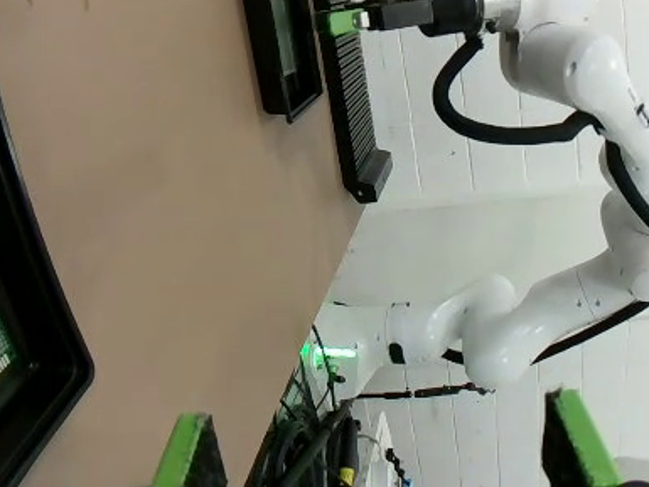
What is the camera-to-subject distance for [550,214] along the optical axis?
77.37 inches

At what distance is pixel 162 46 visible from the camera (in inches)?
16.55

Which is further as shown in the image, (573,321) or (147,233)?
(573,321)

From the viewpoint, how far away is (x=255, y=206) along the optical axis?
0.576 m

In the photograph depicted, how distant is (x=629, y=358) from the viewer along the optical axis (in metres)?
2.134

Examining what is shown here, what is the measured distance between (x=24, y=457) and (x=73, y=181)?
0.156 m

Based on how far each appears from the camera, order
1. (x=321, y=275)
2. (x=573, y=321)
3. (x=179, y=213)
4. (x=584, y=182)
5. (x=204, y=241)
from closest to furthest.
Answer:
(x=179, y=213)
(x=204, y=241)
(x=321, y=275)
(x=573, y=321)
(x=584, y=182)

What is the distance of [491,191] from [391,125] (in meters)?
0.410

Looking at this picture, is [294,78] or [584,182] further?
[584,182]

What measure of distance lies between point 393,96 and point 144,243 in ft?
5.598

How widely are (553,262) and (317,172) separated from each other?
147.7 cm

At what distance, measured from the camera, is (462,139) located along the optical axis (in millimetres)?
1986

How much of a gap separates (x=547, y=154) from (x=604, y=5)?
540 millimetres

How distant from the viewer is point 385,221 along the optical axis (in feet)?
6.991

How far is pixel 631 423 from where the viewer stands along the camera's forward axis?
224.2cm

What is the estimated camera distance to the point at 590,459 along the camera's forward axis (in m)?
0.103

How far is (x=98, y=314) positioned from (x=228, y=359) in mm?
177

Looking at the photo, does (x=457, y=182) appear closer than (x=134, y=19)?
No

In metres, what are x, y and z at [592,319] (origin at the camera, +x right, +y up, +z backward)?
(0.443, -0.130, -0.941)

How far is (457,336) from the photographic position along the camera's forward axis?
1.081m

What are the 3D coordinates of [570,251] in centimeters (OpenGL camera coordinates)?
(84.5, -3.3, -198.0)

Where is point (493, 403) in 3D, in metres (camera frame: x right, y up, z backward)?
(0.682, -0.666, -2.383)

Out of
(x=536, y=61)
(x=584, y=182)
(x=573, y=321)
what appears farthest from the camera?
(x=584, y=182)
